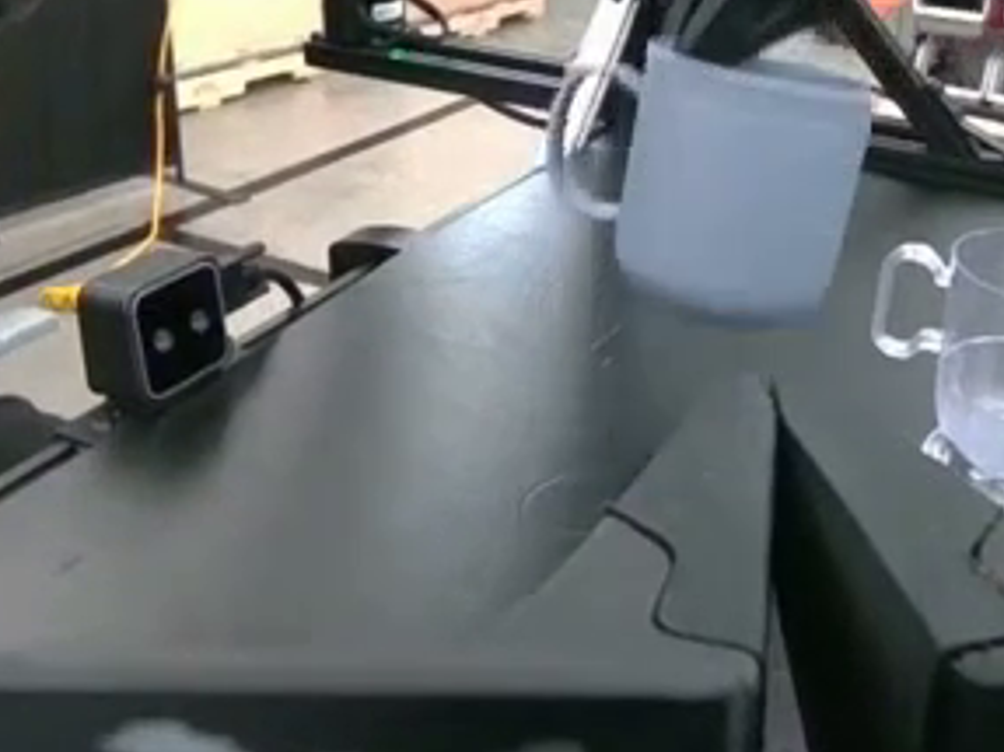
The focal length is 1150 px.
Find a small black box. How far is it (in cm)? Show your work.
Position in the image: (152, 306)
Edge pixels: (142, 255), (165, 404)
Span in the image = sqrt((165 - 142)**2 + (404 - 255)**2) = 151 px
Real span ~ 5.5 cm
Distance = focal length * real span / span in the image = 1150 * 5.5 / 151 = 41.9 cm
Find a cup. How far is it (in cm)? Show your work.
Position in the image: (753, 131)
Edge pixels: (667, 298), (725, 67)
Span in the image = sqrt((725 - 667)**2 + (298 - 67)**2) = 238 px
Real span ~ 8.3 cm
Distance = focal length * real span / span in the image = 1150 * 8.3 / 238 = 40.1 cm
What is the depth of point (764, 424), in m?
0.09
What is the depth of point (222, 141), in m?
3.15
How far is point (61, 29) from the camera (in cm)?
256.1
